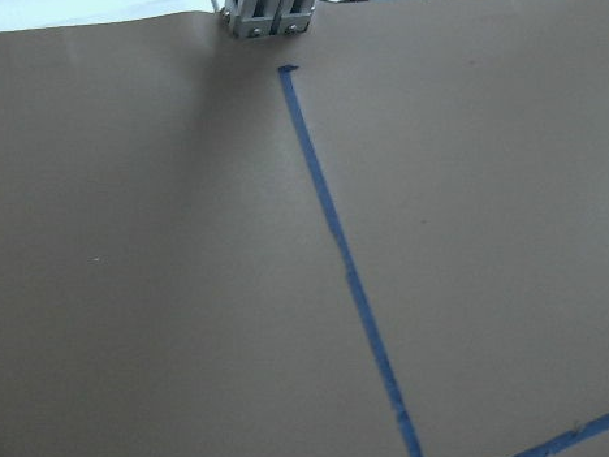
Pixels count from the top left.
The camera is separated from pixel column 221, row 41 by 0.48 metres.
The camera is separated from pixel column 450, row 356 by 0.44 metres.
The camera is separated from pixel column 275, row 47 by 0.49 metres.
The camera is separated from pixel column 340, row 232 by 0.45 metres.
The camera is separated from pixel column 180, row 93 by 0.46 metres.
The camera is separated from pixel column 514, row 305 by 0.46 metres.
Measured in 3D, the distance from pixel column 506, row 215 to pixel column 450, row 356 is 0.13 metres.
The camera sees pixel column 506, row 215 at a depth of 0.49 metres.
